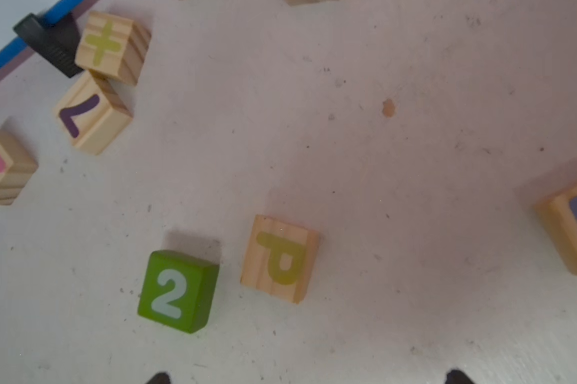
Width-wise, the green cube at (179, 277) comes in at 3.4 cm.
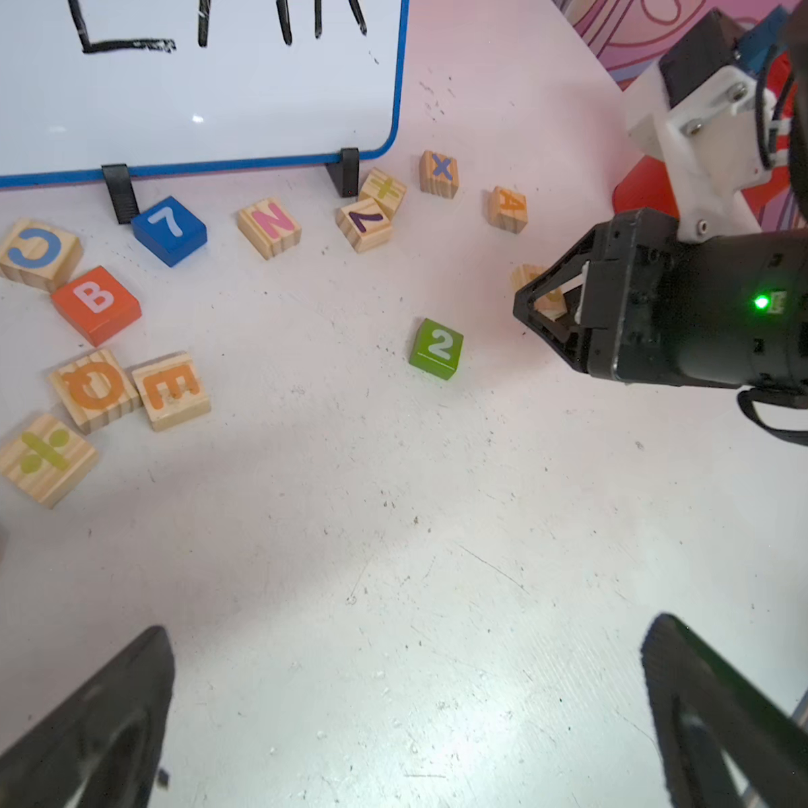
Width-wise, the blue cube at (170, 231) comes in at 3.3 cm.
